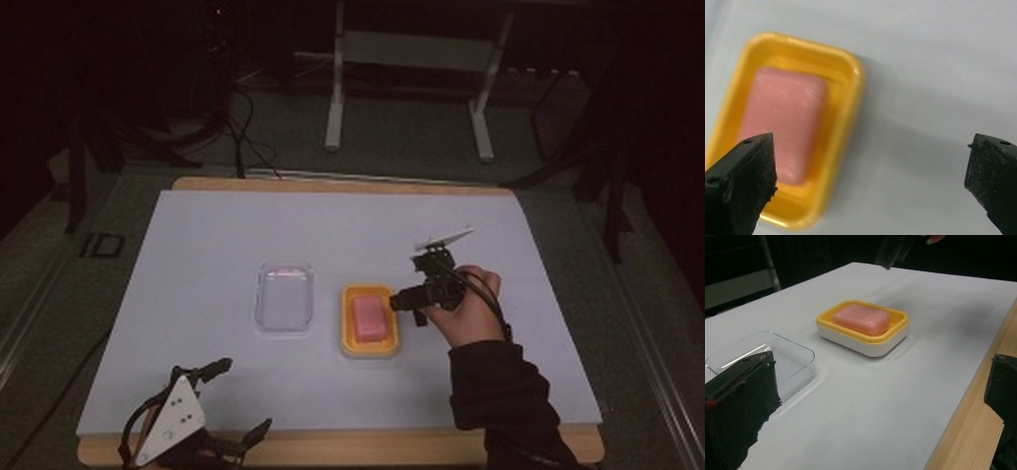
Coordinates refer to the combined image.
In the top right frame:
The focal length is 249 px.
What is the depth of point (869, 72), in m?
0.206
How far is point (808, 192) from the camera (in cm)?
18.5
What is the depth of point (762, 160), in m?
0.086
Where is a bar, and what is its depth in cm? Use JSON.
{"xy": [784, 122], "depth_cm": 16.5}
